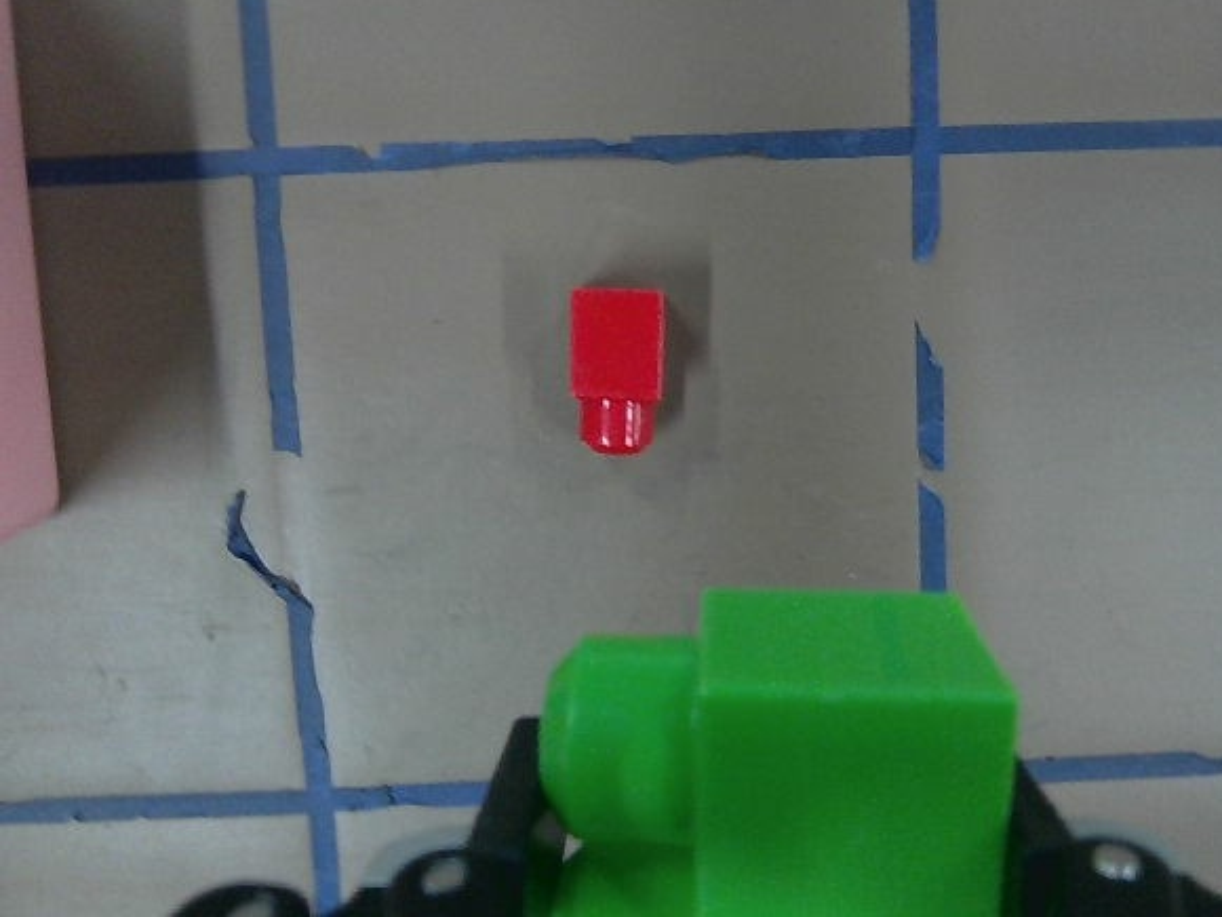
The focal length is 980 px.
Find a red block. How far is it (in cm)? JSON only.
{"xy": [616, 321], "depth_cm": 32.5}
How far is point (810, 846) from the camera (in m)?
0.122
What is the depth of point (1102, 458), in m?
0.366
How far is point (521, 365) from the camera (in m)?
0.358
